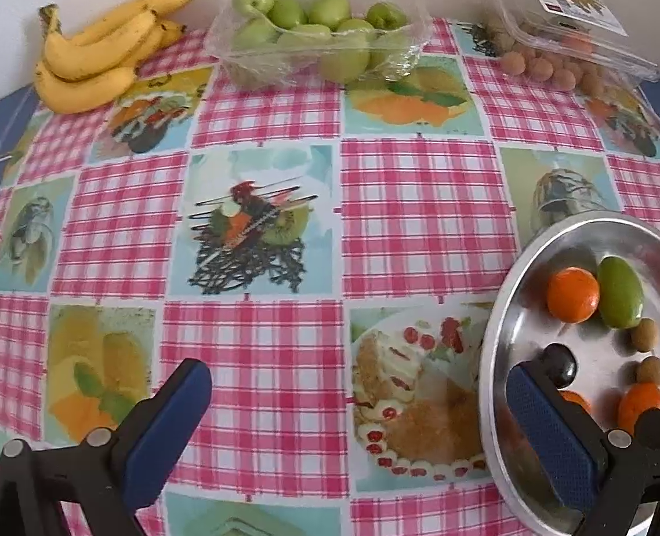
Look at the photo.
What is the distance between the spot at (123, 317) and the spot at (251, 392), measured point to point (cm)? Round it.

11 centimeters

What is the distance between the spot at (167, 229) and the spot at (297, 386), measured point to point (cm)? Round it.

15 centimeters

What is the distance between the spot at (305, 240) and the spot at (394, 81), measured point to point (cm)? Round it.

17 centimeters

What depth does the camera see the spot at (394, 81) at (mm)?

289 millimeters

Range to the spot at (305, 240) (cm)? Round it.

24 centimeters

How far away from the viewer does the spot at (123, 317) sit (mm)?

228 millimeters

